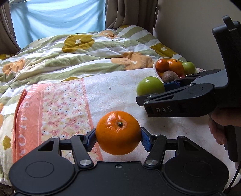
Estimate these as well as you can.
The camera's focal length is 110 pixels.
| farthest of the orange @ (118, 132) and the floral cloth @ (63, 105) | floral cloth |
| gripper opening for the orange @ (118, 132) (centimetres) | 5 |
